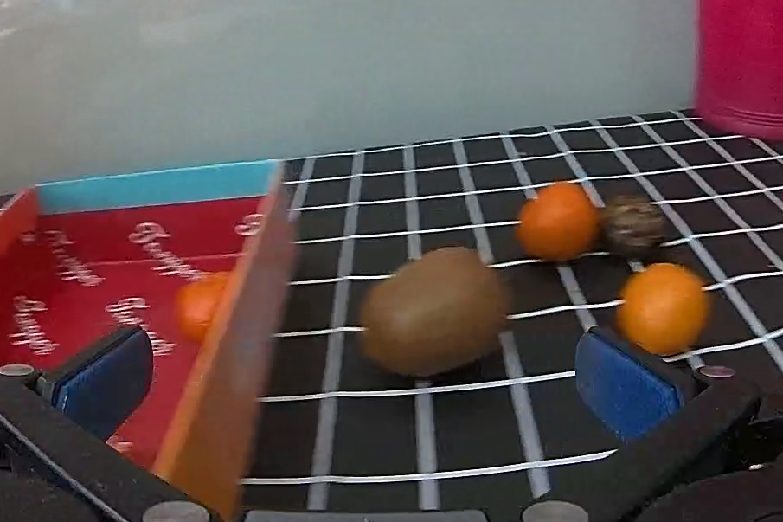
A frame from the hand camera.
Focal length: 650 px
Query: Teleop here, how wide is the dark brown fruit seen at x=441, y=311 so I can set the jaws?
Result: 7 cm
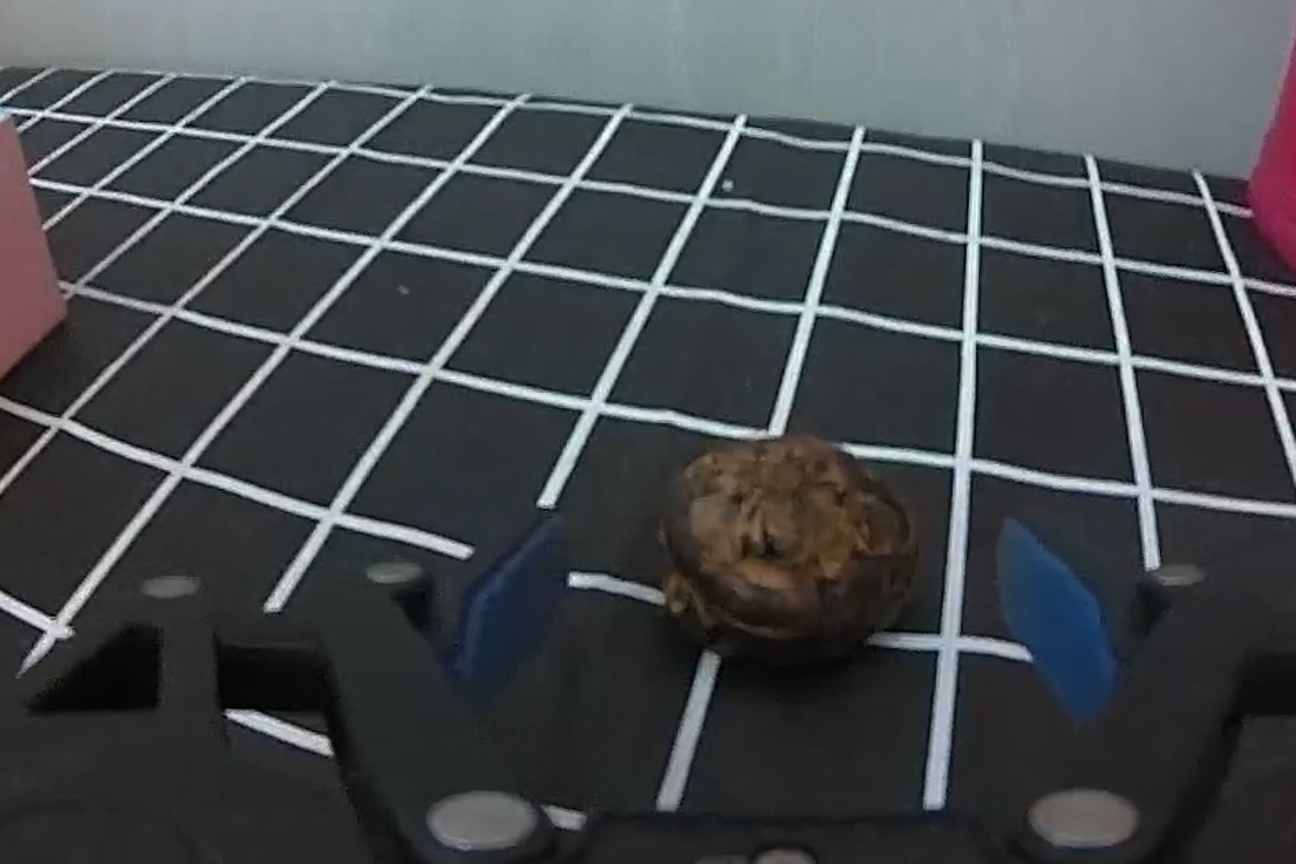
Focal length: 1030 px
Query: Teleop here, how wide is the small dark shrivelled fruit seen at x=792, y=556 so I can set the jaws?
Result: 4 cm
